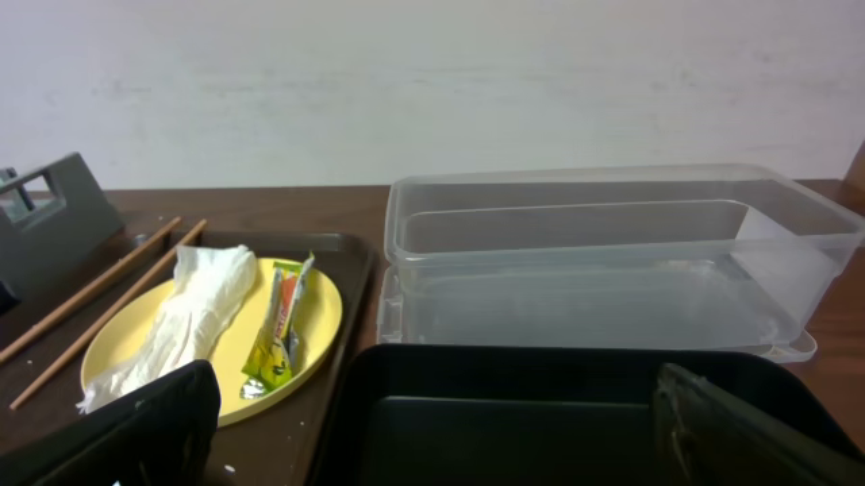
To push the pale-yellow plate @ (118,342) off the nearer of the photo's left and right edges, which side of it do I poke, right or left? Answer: right
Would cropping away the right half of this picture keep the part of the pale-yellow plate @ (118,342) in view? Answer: yes
